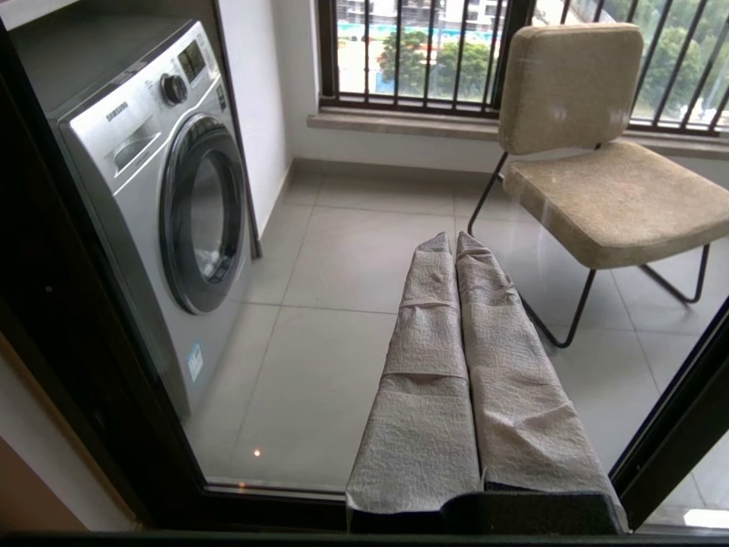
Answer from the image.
**depth from camera for the spot at (x=314, y=212)**
That's 2.02 m.

**depth from camera for the spot at (x=335, y=335)**
That's 1.56 m.

**depth from camera for the spot at (x=713, y=377)**
That's 0.63 m.

**depth from camera for the spot at (x=245, y=250)**
That's 1.61 m.

**depth from camera for the spot at (x=686, y=194)**
That's 1.46 m.

**depth from camera for the spot at (x=185, y=92)**
That's 1.09 m.

**Depth of the spot at (x=279, y=460) from the viewer?**
Its depth is about 1.26 m.

